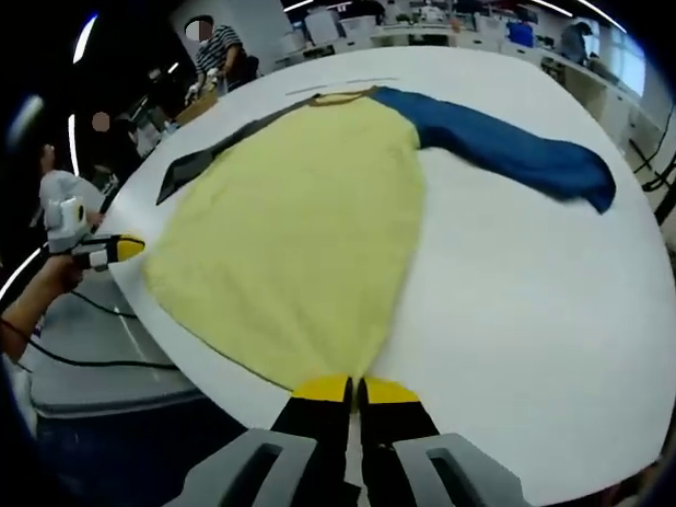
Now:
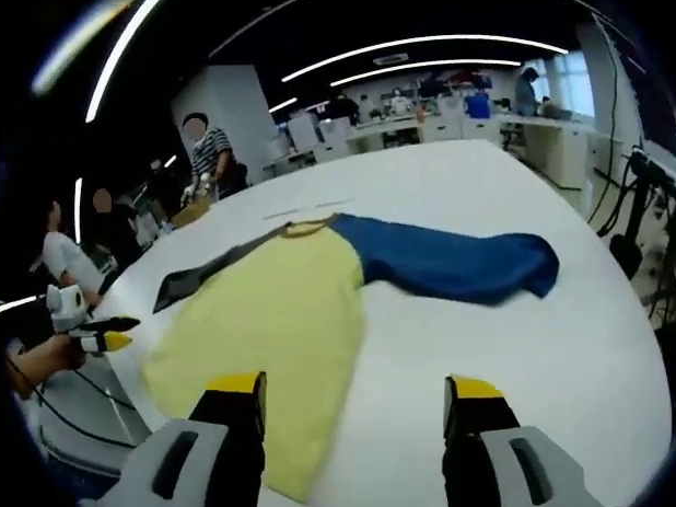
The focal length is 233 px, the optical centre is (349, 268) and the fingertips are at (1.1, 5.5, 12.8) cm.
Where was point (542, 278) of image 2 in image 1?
[601, 195]
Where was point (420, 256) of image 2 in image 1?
[481, 134]
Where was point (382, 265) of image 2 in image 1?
[441, 132]
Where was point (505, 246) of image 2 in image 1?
[569, 152]
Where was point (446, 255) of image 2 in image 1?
[510, 141]
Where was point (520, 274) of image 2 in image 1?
[582, 182]
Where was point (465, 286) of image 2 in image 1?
[533, 173]
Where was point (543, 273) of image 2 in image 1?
[602, 190]
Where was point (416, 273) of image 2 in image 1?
[480, 146]
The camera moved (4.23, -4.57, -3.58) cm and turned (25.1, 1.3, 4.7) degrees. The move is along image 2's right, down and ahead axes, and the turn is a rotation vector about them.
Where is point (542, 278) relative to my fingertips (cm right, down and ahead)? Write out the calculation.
In image 1: (601, 195)
Lens distortion: too large to triangulate
Depth ≈ 18.6 cm
Right of the camera ≈ 20.7 cm
Down from the camera ≈ 1.1 cm
Offset = (right, down, depth) − fingertips = (20.7, 1.1, 18.6) − (1.1, 5.5, 12.8) = (19.6, -4.4, 5.8) cm
If I closed now, would that point be between the fingertips? no
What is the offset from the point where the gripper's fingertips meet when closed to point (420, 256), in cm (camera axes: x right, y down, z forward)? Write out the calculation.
In image 1: (481, 134)
Lens distortion: too large to triangulate
Depth ≈ 27.5 cm
Right of the camera ≈ 8.7 cm
Down from the camera ≈ -1.4 cm
Offset = (right, down, depth) − fingertips = (8.7, -1.4, 27.5) − (1.1, 5.5, 12.8) = (7.6, -6.9, 14.7) cm
If I closed now, would that point be between the fingertips? no
